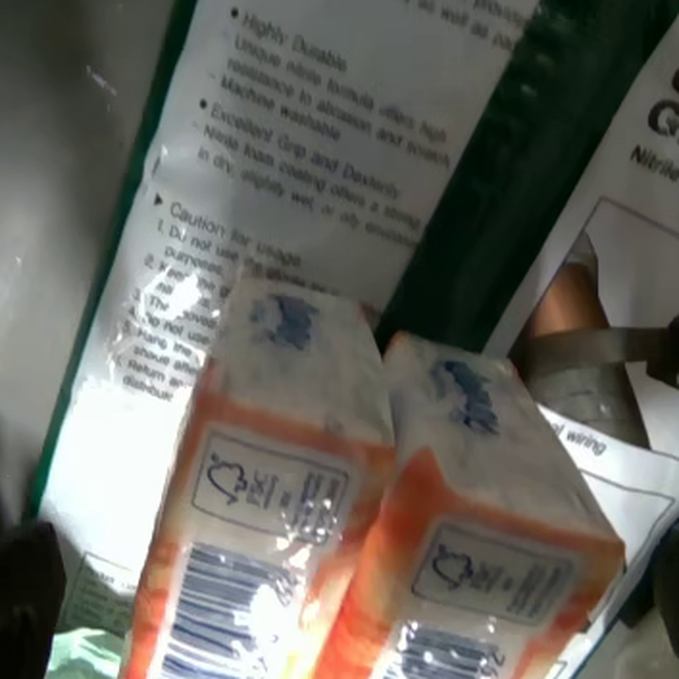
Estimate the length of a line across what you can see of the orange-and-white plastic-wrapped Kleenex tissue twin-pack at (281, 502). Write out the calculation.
Real span: about 2.3 cm
Opposite edges: (174, 473), (369, 527)
Apparent span = sqrt((369 - 174)^2 + (527 - 473)^2) = 202 px
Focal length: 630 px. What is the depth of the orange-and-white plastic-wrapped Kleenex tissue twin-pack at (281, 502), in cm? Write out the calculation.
Distance from the camera = focal length * real span / apparent span = 630 * 2.3 / 202 = 7.2 cm
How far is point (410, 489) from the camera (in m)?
0.071
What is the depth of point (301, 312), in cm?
9.8
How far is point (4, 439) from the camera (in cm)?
13.4
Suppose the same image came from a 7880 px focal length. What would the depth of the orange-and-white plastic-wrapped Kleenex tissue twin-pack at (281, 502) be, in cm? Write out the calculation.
Distance from the camera = focal length * real span / apparent span = 7880 * 2.3 / 202 = 89.7 cm
